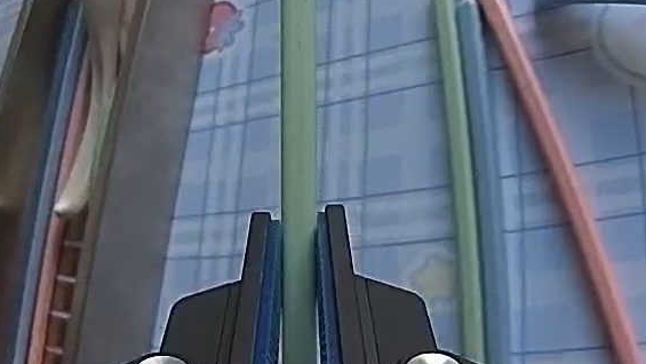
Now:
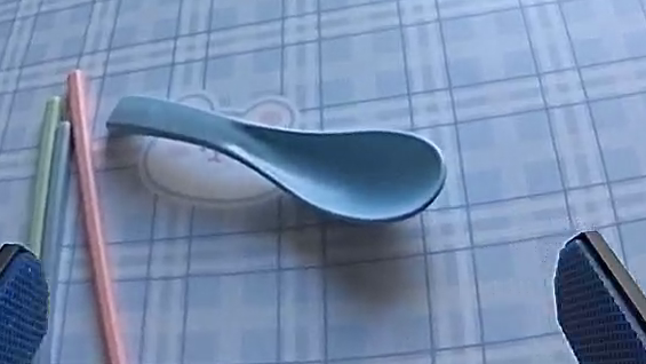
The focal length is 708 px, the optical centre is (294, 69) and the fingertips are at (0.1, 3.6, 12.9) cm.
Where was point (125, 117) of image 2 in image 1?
out of view
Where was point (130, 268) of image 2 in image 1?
[617, 198]
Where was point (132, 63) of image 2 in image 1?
out of view
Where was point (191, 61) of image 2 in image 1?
out of view
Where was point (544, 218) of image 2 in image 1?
out of view
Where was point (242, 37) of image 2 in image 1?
out of view
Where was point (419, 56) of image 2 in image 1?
out of view
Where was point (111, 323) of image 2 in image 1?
[606, 282]
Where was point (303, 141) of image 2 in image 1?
out of view
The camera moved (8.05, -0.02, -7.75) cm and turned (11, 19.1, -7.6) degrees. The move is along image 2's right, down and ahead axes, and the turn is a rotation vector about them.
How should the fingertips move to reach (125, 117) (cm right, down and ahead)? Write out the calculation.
Same point in image 1: out of view, so can't triangulate
Depth by eye ≈ 28.0 cm
Right of the camera = (x − centre x) × depth / focal length = (125 − 294) × 28.0 / 708 = -6.7 cm
Down from the camera = (y − centre y) × depth / focal length = (117 − 69) × 28.0 / 708 = 1.9 cm
From the fingertips = (right, down, depth) − fingertips = (-6.7, 1.9, 28.0) − (0.1, 3.6, 12.9) = (-6.8, -1.7, 15.1) cm
Between the fingers? no
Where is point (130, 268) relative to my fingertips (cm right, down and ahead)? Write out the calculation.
Same point in image 1: (617, 198)
Lens distortion: too large to triangulate
Depth by eye ≈ 25.4 cm
Right of the camera ≈ -6.1 cm
Down from the camera ≈ 7.5 cm
From the fingertips = (right, down, depth) − fingertips = (-6.1, 7.5, 25.4) − (0.1, 3.6, 12.9) = (-6.2, 3.9, 12.5) cm
Between the fingers? no
